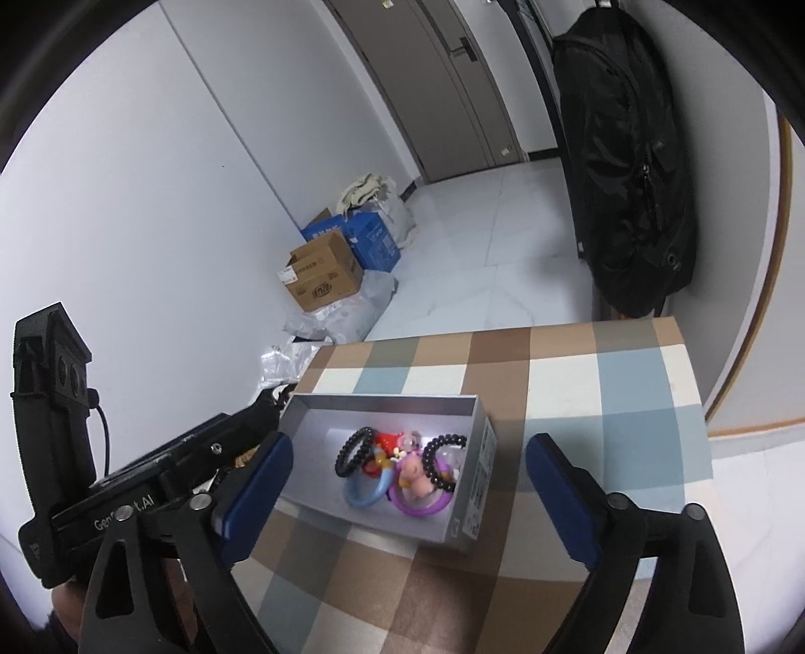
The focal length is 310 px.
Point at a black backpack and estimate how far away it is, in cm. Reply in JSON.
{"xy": [630, 180], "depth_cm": 25.0}
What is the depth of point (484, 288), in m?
1.068
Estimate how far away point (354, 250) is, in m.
1.266
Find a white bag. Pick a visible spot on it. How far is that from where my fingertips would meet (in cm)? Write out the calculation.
Where the fingertips would meet: pixel (413, 434), depth ≈ 12.9 cm
White bag: pixel (347, 319), depth ≈ 108.7 cm
Ahead = object depth − fingertip depth = 108.7 − 12.9 = 95.8 cm
Right of the fingertips ≈ -22.6 cm
Down from the fingertips ≈ -14.4 cm
Total distance = √(ahead² + right² + down²) = √(95.8² + (-22.6)² + (-14.4)²) = 99.5 cm
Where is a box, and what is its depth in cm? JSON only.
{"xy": [322, 273], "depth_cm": 109.4}
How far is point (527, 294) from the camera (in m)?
0.957
